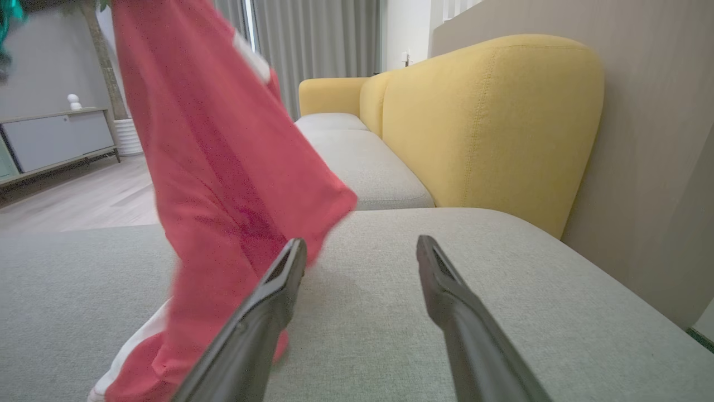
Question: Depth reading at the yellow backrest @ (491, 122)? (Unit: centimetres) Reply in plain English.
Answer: The camera is 55.7 cm from the yellow backrest @ (491, 122).

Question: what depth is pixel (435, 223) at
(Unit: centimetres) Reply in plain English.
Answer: 44.6 cm.

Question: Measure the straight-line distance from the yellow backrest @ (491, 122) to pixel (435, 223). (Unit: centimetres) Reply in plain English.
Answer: Close to 27.6 cm.

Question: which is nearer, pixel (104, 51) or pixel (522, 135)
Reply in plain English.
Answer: The nearer one is pixel (522, 135).

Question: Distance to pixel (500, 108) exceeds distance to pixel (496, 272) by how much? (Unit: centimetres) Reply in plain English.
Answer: Looks like 22.4 cm.

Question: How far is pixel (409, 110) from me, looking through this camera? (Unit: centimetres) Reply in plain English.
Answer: It's roughly 100.6 cm from the lens.

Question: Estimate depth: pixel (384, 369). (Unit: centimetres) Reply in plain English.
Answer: I'd estimate 21.2 cm.

